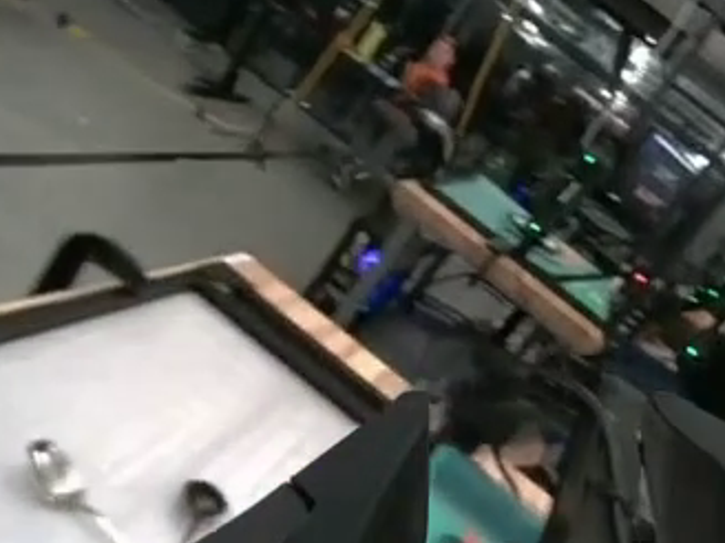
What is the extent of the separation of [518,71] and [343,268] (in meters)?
2.587

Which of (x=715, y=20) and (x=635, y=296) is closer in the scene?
(x=635, y=296)

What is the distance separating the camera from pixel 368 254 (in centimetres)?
288.0

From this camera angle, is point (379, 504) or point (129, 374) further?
point (129, 374)

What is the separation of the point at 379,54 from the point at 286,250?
5.086 feet

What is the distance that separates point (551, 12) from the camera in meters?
4.754

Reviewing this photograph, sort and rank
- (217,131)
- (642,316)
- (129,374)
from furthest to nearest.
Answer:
(217,131), (642,316), (129,374)

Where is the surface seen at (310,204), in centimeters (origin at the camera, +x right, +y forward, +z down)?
(-28.4, 433.1, -39.2)

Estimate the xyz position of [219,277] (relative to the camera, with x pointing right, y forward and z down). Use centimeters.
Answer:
(-17.4, 93.7, 0.8)

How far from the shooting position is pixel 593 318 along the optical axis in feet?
7.032

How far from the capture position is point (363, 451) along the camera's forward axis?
0.084 metres

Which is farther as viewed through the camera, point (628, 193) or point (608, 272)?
point (628, 193)

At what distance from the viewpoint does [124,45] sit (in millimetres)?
4722

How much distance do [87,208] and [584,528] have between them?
106.64 inches

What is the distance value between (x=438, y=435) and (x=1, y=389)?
45.1 cm

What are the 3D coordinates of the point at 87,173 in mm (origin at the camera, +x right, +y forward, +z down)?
(-1065, 3032, -383)

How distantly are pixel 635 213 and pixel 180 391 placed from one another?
3146mm

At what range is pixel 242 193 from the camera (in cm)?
381.9

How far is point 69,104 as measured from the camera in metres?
3.497

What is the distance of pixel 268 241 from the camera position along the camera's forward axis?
350.2 cm

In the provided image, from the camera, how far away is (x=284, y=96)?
17.020 ft

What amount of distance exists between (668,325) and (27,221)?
225.6cm

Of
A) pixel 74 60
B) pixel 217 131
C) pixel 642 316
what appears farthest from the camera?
pixel 217 131
